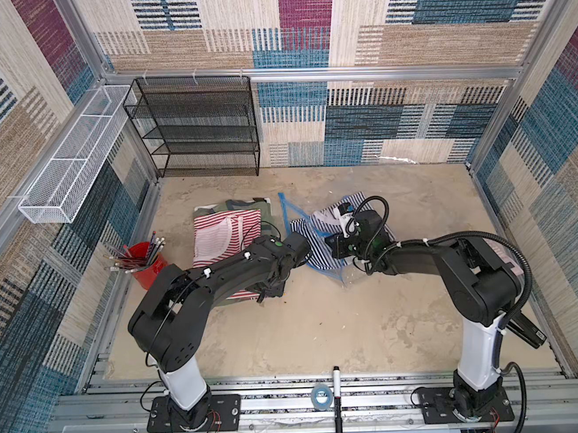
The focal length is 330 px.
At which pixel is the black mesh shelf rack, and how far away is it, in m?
(194, 123), 1.112 m
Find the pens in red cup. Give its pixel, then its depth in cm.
(126, 263), 87.1 cm
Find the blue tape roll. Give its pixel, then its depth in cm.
(320, 388), 77.5 cm
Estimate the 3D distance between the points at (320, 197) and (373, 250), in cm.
37.2
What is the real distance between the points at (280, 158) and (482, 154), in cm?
73.4
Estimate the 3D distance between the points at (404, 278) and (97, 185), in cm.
90.8
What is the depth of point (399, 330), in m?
0.866
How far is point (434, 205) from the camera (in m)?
1.128
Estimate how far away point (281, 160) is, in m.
1.238
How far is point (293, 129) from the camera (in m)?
1.138
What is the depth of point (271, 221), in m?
1.057
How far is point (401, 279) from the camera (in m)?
0.956
